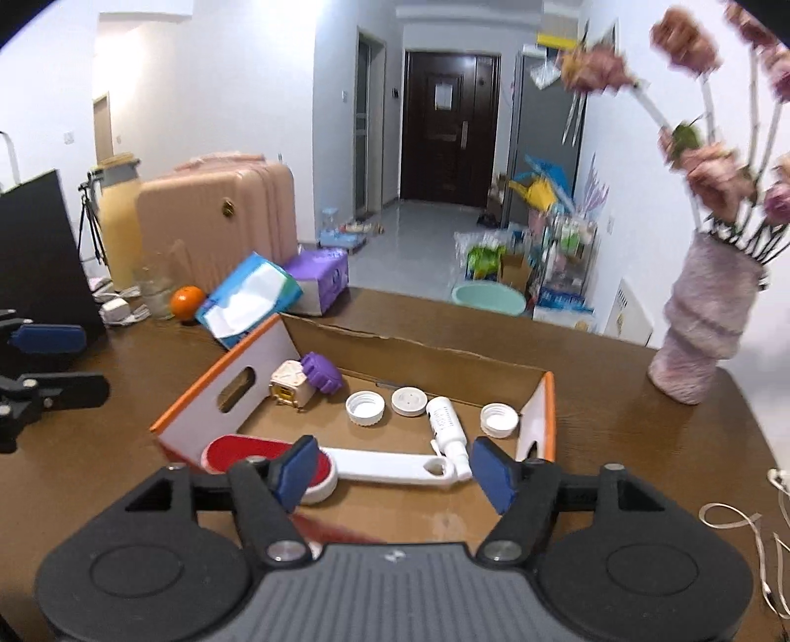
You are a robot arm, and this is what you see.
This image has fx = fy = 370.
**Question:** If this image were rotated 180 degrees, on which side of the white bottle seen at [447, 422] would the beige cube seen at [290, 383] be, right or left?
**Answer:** right

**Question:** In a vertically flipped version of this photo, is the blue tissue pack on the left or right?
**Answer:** left

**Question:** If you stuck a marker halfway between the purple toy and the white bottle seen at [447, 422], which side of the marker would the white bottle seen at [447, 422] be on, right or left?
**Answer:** right

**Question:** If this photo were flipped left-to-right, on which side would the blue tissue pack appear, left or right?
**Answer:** right

